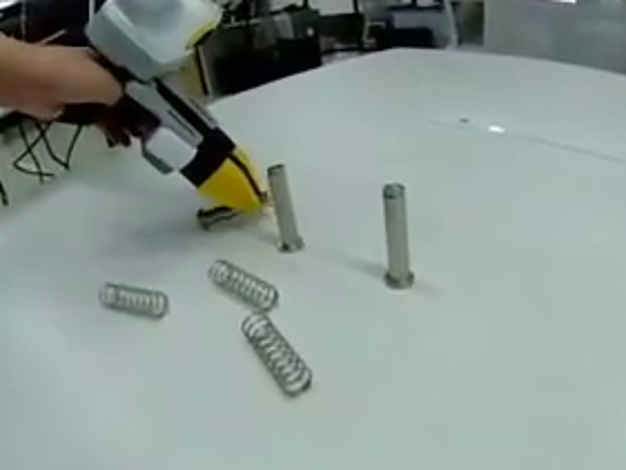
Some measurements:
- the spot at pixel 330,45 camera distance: 5.297 m
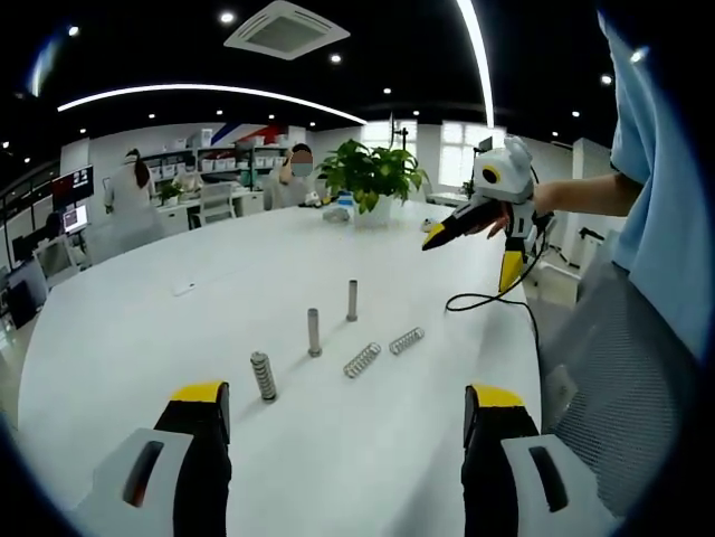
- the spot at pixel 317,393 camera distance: 0.209 m
